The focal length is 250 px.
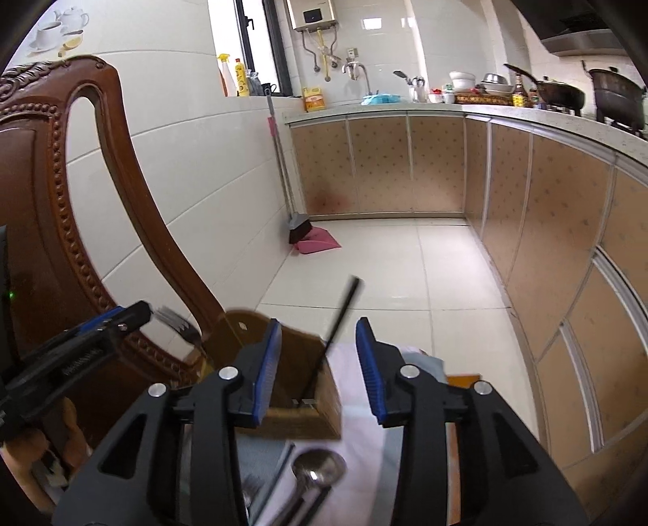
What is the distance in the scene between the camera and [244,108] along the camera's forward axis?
101.2 centimetres

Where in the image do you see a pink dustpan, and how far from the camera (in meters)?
(320, 242), 1.563 meters

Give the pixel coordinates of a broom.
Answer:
(298, 229)

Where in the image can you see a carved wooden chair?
(49, 211)

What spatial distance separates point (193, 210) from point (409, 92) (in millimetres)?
1777

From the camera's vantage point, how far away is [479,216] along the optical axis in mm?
1239

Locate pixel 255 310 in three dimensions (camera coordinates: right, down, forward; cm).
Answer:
(-32.6, 23.2, 119.8)

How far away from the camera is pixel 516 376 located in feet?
2.031

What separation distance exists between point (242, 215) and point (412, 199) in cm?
116.5

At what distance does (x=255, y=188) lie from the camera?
1175 millimetres

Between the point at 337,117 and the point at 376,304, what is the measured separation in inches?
46.80

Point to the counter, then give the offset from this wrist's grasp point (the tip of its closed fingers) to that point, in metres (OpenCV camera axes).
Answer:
(506, 111), offset (0.734, -0.636, 0.509)

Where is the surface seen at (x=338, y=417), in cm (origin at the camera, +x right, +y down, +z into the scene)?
(2.2, 19.8, 27.7)

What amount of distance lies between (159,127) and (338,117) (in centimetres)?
117.2

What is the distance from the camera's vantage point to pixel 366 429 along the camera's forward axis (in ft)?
0.906

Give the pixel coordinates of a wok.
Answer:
[561, 95]

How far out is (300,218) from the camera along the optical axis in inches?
61.03

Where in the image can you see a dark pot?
[618,101]

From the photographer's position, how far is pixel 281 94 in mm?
1601

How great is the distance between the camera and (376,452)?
0.802 ft

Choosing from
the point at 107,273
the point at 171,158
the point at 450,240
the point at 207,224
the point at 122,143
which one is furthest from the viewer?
the point at 450,240

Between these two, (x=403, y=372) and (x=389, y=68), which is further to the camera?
(x=389, y=68)
